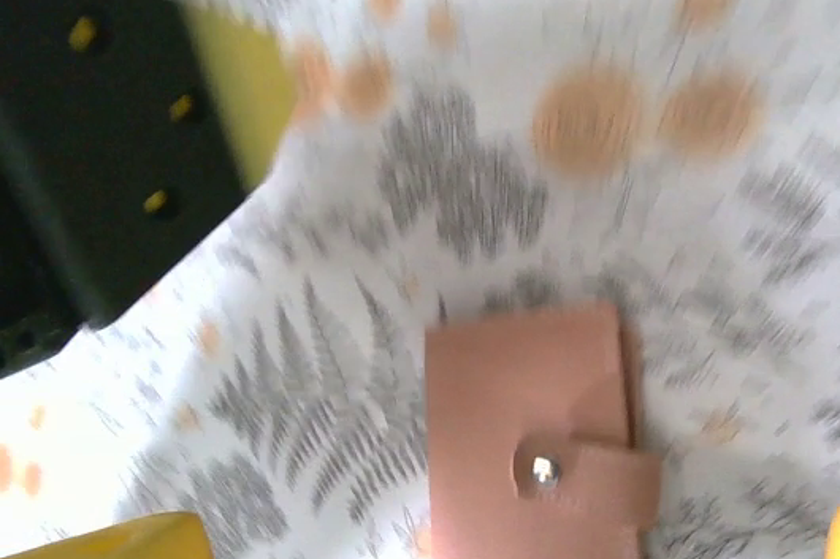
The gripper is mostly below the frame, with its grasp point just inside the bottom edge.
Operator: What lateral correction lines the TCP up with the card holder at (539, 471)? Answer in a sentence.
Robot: I'd say 0.8 cm to the right.
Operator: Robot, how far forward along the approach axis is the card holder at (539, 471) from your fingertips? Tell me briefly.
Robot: 8.6 cm ahead.
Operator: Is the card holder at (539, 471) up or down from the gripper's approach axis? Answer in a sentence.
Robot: Move the gripper down.
